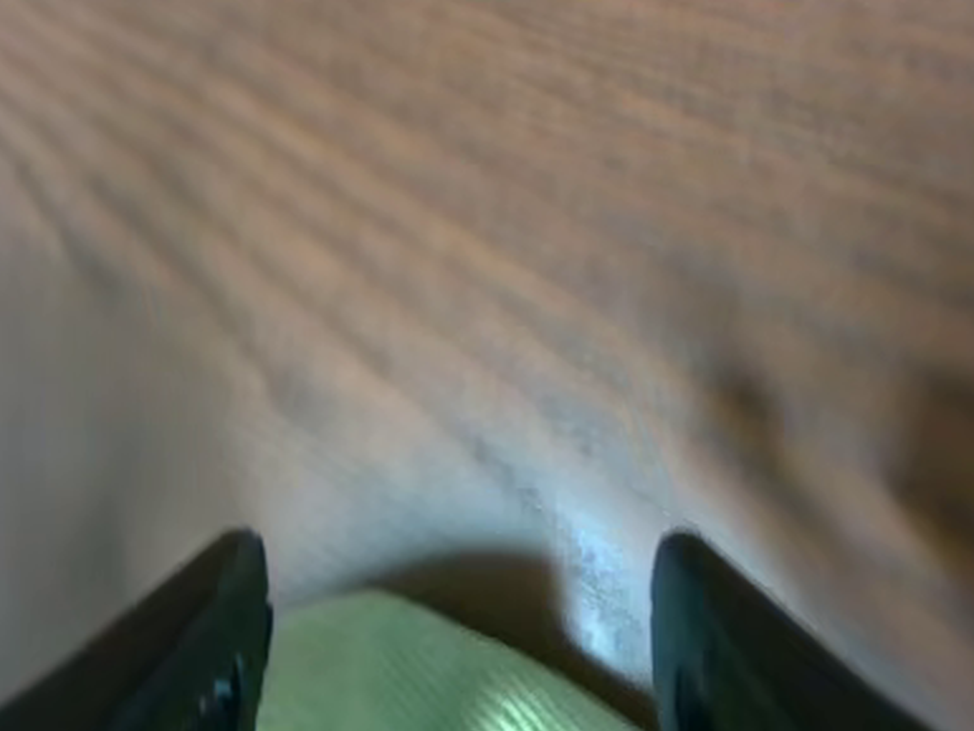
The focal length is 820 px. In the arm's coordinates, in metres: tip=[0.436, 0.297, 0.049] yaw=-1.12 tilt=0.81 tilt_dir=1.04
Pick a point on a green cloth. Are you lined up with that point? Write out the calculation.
Green cloth: pixel (390, 679)
Going straight down, the gripper lands at: (613, 554)
Offset right in the image ≈ -0.032 m
Offset up in the image ≈ -0.020 m
Image right, in the arm's axes = (cos(yaw), sin(yaw)) = (cos(-1.12), sin(-1.12)) = (0.436, -0.900)
Image up, in the arm's axes = (-sin(yaw), cos(yaw)) = (0.900, 0.436)
Move = offset right * image right + offset up * image up = -0.032 * (0.436, -0.900) + (-0.020) * (0.900, 0.436) = (-0.032, 0.020) m
New position = tip + move = (0.436, 0.297) + (-0.032, 0.020) = (0.404, 0.317) m
Length of the move = sqrt((-0.032)^2 + 0.020^2) = 0.038 m
Lined up (within 0.02 m)? 0.038 >= 0.02, so no
